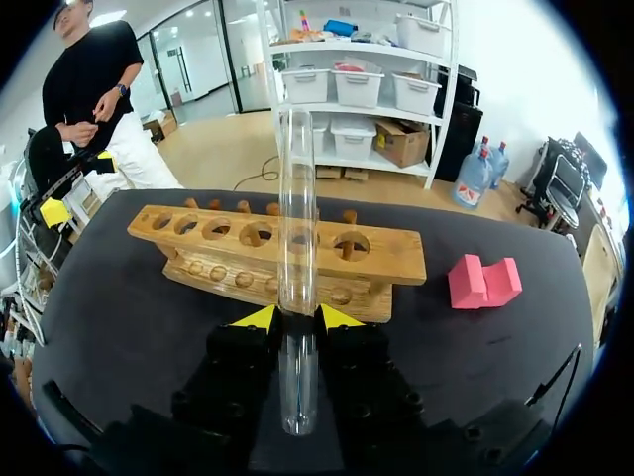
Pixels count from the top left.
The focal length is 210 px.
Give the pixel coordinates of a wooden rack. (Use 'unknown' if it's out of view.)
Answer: column 212, row 247
